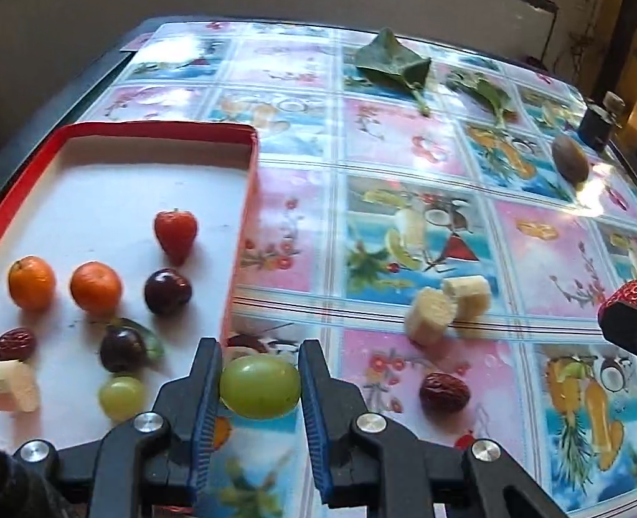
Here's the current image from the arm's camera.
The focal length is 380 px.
point (152,67) z distance from camera:
44.5cm.
lens-to-point (481,411) distance:
20.9cm.
camera depth of point (158,201):
28.0cm.
camera depth of point (30,299):
18.9cm.
distance camera to point (247,391):
10.5cm.
front-most of point (173,156), point (213,281):
Point (213,281).
Euclidean distance point (247,391) to point (213,281):
14.6cm.
